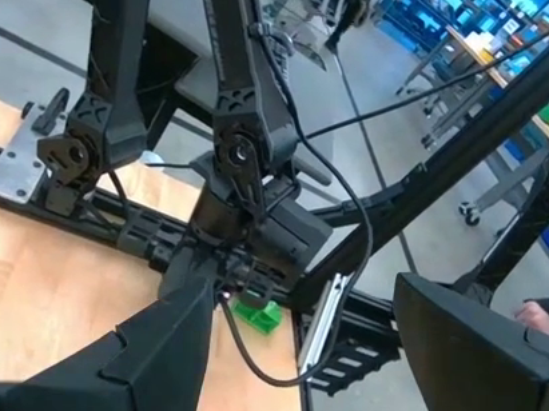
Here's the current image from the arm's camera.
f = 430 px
point (389,410) depth estimate: 71 in.
range to point (35,287): 18 in.
point (107,87) camera distance: 17 in.
point (389,247) observed depth: 108 in.
front-most of point (310,331), point (437,278): Point (310,331).
measured depth of point (138,124): 19 in.
spatial distance point (138,124) to point (310,331): 14 in.
